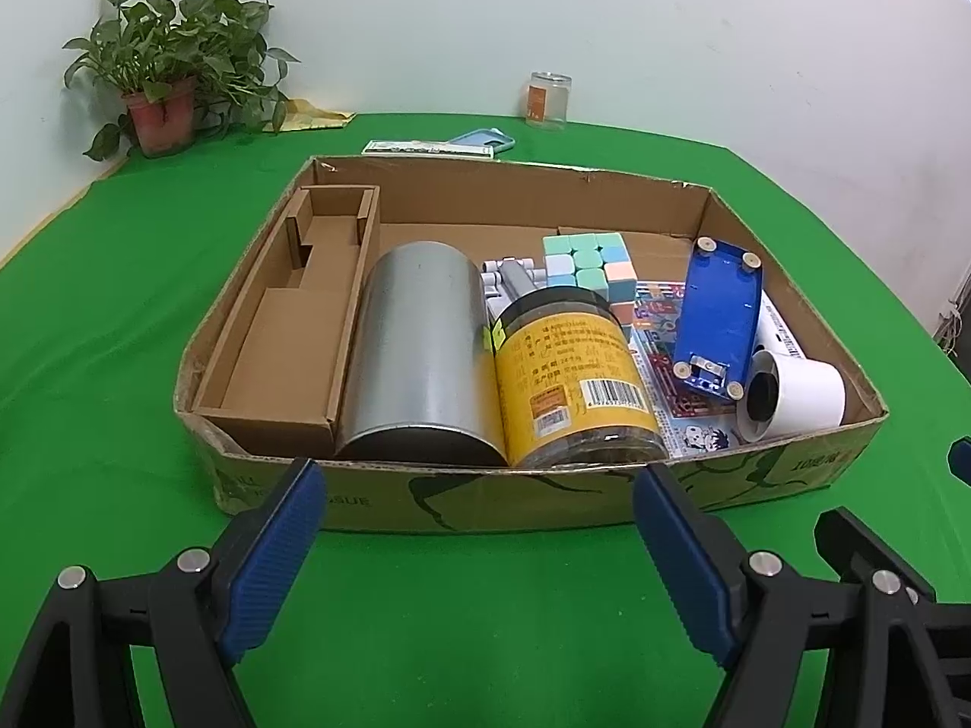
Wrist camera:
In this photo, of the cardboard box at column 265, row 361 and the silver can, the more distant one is the cardboard box.
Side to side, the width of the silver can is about 3.0in.
